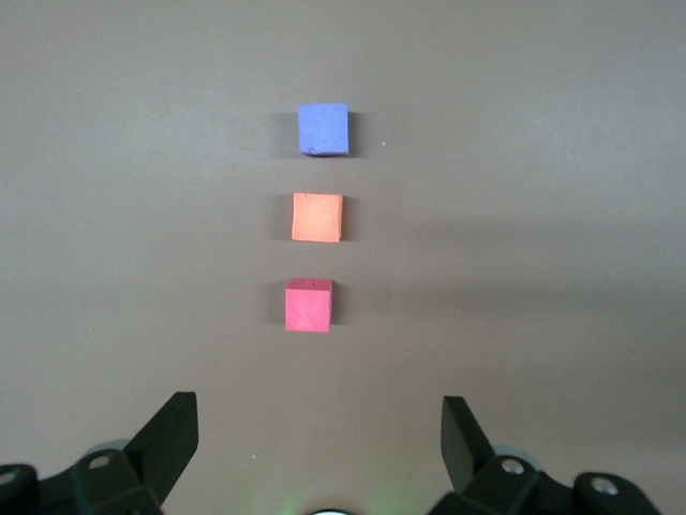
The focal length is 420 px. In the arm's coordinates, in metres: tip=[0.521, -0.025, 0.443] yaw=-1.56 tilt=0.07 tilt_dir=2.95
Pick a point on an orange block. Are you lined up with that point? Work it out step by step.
Orange block: at (317, 216)
Going straight down, the gripper lands at: (344, 255)
Offset right in the picture ~ -0.032 m
Offset up in the picture ~ 0.060 m
Picture right, in the arm's axes = (cos(yaw), sin(yaw)) = (cos(-1.56), sin(-1.56)) = (0.011, -1.000)
Picture up, in the arm's axes = (-sin(yaw), cos(yaw)) = (1.000, 0.011)
Move = offset right * picture right + offset up * picture up = -0.032 * (0.011, -1.000) + 0.060 * (1.000, 0.011) = (0.060, 0.033) m
New position = tip + move = (0.521, -0.025) + (0.060, 0.033) = (0.581, 0.008) m
Distance to move = sqrt(0.060**2 + 0.033**2) = 0.068 m
Lined up (within 0.02 m)? 0.068 >= 0.02, so no
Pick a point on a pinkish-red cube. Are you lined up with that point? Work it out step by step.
Pinkish-red cube: at (308, 305)
Going straight down, the gripper lands at: (344, 255)
Offset right in the picture ~ -0.049 m
Offset up in the picture ~ -0.059 m
Picture right, in the arm's axes = (cos(yaw), sin(yaw)) = (cos(-1.56), sin(-1.56)) = (0.011, -1.000)
Picture up, in the arm's axes = (-sin(yaw), cos(yaw)) = (1.000, 0.011)
Move = offset right * picture right + offset up * picture up = -0.049 * (0.011, -1.000) + (-0.059) * (1.000, 0.011) = (-0.060, 0.048) m
New position = tip + move = (0.521, -0.025) + (-0.060, 0.048) = (0.461, 0.023) m
Distance to move = sqrt((-0.060)**2 + 0.048**2) = 0.077 m
Lined up (within 0.02 m)? 0.077 >= 0.02, so no
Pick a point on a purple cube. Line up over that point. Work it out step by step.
Purple cube: at (324, 130)
Going straight down, the gripper lands at: (344, 255)
Offset right in the picture ~ -0.020 m
Offset up in the picture ~ 0.167 m
Picture right, in the arm's axes = (cos(yaw), sin(yaw)) = (cos(-1.56), sin(-1.56)) = (0.011, -1.000)
Picture up, in the arm's axes = (-sin(yaw), cos(yaw)) = (1.000, 0.011)
Move = offset right * picture right + offset up * picture up = -0.020 * (0.011, -1.000) + 0.167 * (1.000, 0.011) = (0.167, 0.022) m
New position = tip + move = (0.521, -0.025) + (0.167, 0.022) = (0.688, -0.003) m
Distance to move = sqrt(0.167**2 + 0.022**2) = 0.168 m
Already lined up (within 0.02 m)? 0.168 >= 0.02, so no
